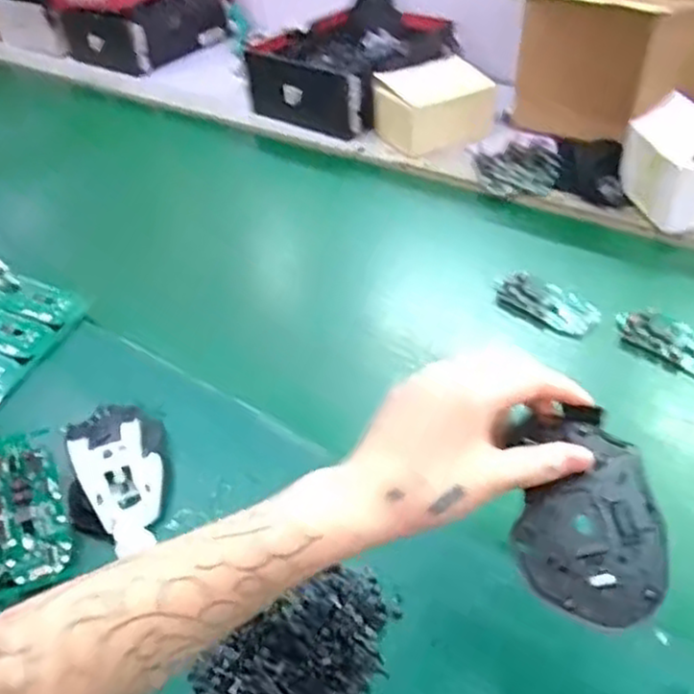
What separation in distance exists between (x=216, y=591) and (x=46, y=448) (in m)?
0.25

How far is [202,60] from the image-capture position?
1313 millimetres

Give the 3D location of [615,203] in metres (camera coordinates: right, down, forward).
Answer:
(0.281, -0.150, 0.777)

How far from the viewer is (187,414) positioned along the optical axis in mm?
792

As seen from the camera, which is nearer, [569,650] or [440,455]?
[440,455]

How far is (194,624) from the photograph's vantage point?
0.34m

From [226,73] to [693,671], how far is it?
1.20 metres

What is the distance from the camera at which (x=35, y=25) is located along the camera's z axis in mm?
1347

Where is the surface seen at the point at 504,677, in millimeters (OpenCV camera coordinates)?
(91, 191, 429)

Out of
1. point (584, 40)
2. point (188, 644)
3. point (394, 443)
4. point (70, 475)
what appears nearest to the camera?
point (188, 644)

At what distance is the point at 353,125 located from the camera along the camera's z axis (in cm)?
95.1

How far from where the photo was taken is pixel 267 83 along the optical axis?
100.1 centimetres

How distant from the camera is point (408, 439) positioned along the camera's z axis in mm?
374

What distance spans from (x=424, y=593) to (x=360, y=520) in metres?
0.14

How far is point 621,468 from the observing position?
0.40m

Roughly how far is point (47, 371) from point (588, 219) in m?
0.56

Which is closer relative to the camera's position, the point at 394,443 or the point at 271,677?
the point at 394,443

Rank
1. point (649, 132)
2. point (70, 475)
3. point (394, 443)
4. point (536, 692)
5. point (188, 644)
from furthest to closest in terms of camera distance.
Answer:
point (649, 132) → point (70, 475) → point (536, 692) → point (394, 443) → point (188, 644)

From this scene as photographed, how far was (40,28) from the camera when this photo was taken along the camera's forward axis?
4.441 feet

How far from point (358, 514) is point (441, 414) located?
64mm

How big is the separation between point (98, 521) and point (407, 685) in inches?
9.35

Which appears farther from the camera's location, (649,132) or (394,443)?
(649,132)

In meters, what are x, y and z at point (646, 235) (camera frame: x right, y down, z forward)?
(0.302, -0.112, 0.750)
